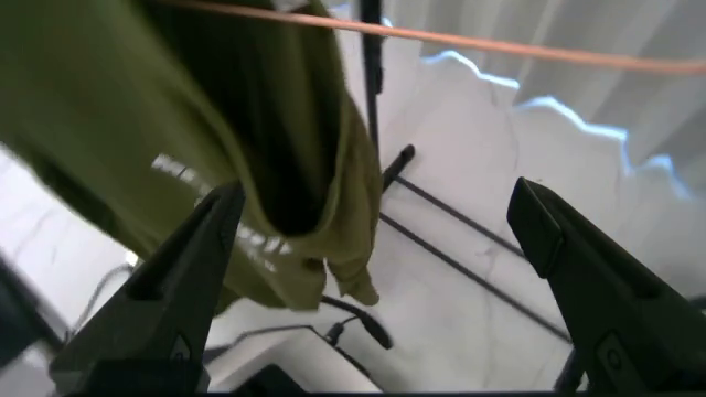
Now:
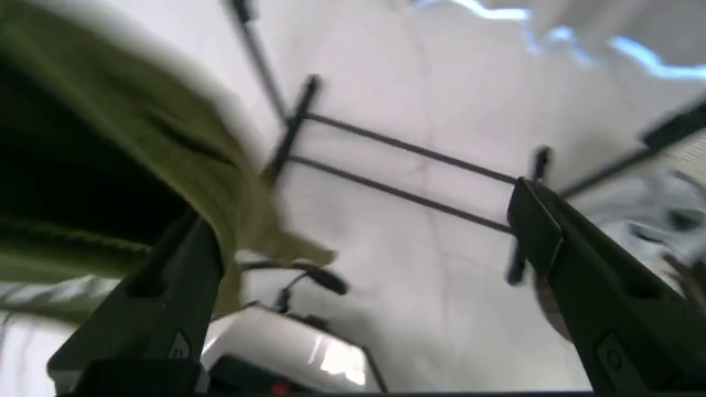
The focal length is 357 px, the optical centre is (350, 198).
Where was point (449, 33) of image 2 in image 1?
[544, 137]
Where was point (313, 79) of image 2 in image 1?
[408, 149]
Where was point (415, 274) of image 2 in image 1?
[460, 351]
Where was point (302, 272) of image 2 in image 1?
[355, 316]
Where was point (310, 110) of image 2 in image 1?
[400, 175]
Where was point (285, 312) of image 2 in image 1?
[334, 344]
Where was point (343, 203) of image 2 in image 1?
[408, 264]
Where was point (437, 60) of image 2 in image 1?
[527, 158]
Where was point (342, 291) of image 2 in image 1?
[387, 345]
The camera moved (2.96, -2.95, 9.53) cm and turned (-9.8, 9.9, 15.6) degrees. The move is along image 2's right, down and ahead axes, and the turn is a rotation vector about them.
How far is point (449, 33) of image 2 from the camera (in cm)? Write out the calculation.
Match in image 1: (544, 137)
Lens distortion: small
Corrected for the turn = (544, 137) rotated by (9.8, -9.9, -15.6) degrees = (448, 37)
Disparity in y = 37 - 33 = 4 px, too small to triangulate
Estimated depth ≈ 115.8 cm
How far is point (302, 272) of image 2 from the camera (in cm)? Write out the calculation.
Match in image 1: (355, 316)
Lens distortion: small
Corrected for the turn = (355, 316) rotated by (9.8, -9.9, -15.6) degrees = (317, 255)
Disparity in y = 255 - 272 = -17 px
Pixels from centre = 255 - 198 = 57 px
Depth = (focal length × move down - pixels from centre × move ahead) / disparity = (357 × (-2.95) - 57 × 9.53) / (-17) = (-1053.15 - 543.21) / (-17) = -1596.36 / (-17) = 93.9 cm
